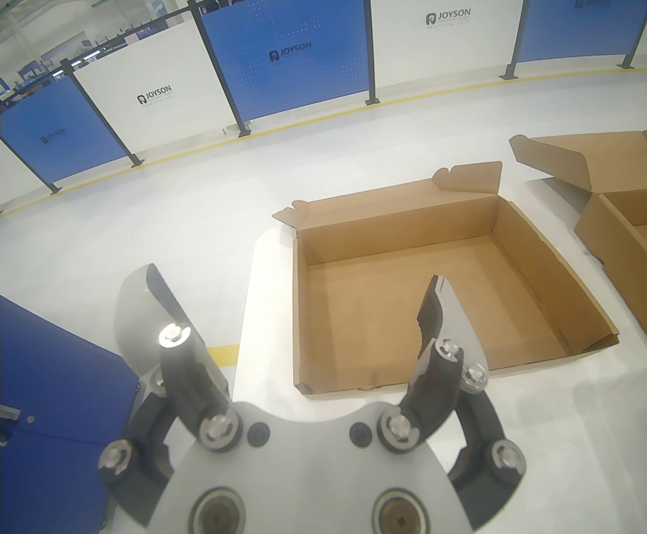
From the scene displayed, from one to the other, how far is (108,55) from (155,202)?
1.695 m

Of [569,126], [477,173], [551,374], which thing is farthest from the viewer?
[569,126]

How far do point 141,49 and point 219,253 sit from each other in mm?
2501

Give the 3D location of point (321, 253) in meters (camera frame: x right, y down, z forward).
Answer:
(0.013, -0.023, 0.403)

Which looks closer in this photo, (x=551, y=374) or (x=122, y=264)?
(x=551, y=374)

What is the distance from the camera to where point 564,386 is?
238 millimetres

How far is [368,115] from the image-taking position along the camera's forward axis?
2590 millimetres

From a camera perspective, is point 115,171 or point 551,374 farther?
point 115,171

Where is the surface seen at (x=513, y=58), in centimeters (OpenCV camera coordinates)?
(216.4, -226.3, 236.5)

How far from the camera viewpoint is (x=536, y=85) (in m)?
2.331

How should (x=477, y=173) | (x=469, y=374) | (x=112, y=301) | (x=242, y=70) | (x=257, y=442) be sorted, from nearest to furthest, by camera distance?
(x=257, y=442) < (x=469, y=374) < (x=477, y=173) < (x=112, y=301) < (x=242, y=70)

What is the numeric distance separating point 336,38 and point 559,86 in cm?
239.7

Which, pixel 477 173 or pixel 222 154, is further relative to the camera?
pixel 222 154

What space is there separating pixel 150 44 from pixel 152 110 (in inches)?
27.41

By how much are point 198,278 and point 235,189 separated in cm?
99.1

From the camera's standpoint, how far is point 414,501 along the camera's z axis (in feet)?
0.153

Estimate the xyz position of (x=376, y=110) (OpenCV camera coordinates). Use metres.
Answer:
(0.693, -1.722, 2.622)

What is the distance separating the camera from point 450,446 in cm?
23.2

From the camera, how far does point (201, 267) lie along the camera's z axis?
161.7 centimetres

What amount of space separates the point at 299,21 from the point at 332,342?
10.092ft

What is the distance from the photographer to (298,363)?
250 millimetres

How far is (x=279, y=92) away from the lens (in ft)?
8.864

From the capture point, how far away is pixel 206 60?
241.9cm
